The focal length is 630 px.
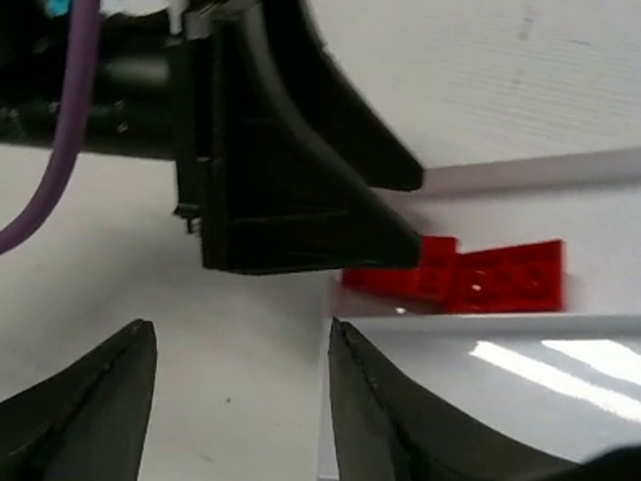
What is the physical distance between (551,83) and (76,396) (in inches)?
13.63

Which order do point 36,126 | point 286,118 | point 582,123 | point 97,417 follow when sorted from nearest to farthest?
1. point 97,417
2. point 286,118
3. point 36,126
4. point 582,123

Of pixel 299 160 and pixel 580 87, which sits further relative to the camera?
pixel 580 87

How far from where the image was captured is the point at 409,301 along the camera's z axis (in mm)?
348

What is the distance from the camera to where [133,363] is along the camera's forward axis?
121 mm

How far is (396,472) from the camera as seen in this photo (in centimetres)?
7.6

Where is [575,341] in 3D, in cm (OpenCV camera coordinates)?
(12.6, 5.0, 32.1)

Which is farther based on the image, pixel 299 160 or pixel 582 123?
pixel 582 123

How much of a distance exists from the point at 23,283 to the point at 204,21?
31.6cm

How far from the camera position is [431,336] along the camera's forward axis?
34.5 centimetres

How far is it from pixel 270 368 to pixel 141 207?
15.8 centimetres

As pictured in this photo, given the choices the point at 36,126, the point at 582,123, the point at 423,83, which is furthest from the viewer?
the point at 423,83

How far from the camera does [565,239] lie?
339 millimetres

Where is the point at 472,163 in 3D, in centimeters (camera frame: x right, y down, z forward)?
(8.0, -4.1, 34.8)

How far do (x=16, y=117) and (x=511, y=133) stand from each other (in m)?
0.262

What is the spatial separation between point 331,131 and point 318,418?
15.8cm

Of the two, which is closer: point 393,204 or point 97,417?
point 97,417

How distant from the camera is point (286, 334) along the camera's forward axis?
14.78 inches

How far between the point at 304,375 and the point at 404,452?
29.2 cm

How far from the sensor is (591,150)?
0.353 meters

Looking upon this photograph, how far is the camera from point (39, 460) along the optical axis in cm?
7.1

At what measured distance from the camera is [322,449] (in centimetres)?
34.6

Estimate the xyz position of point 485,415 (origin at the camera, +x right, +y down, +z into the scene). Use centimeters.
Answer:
(8.3, 8.9, 32.3)
